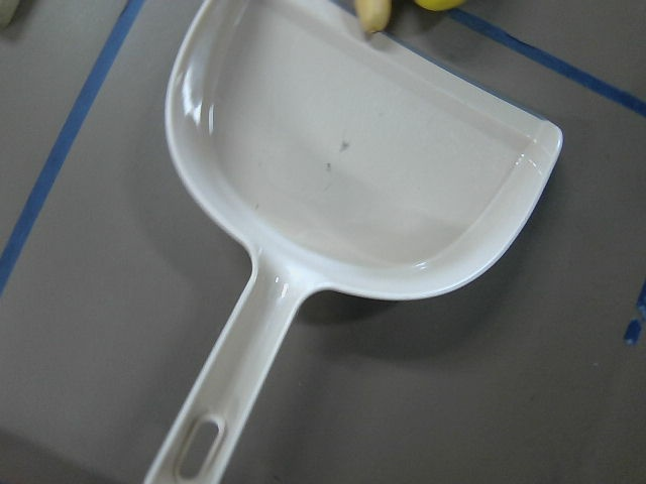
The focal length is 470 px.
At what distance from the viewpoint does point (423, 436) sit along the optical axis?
0.31m

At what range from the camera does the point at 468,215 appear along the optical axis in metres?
0.31

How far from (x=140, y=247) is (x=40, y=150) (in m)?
0.09

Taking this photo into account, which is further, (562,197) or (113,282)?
(562,197)

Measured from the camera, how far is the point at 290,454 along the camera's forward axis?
301 millimetres

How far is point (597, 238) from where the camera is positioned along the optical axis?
1.065ft

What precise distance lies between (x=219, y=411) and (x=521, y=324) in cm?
20.6

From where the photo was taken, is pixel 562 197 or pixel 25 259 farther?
pixel 562 197

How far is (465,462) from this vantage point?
0.31 meters

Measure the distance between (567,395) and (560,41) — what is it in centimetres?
24.5

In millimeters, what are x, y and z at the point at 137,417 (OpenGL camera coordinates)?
(-116, -109, -294)

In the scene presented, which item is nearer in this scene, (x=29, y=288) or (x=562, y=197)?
(x=29, y=288)

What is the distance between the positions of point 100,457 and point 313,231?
0.637 ft

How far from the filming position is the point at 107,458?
29.2 cm

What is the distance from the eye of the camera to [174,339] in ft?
0.97

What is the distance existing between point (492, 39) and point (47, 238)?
1.051 ft

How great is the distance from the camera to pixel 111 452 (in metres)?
0.29

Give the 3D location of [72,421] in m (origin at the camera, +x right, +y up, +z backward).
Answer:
(-0.156, -0.110, -0.291)

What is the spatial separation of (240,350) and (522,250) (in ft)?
0.66

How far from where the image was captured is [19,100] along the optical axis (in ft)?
0.96

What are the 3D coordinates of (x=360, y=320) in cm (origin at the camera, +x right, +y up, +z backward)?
(2.4, -4.9, -30.7)
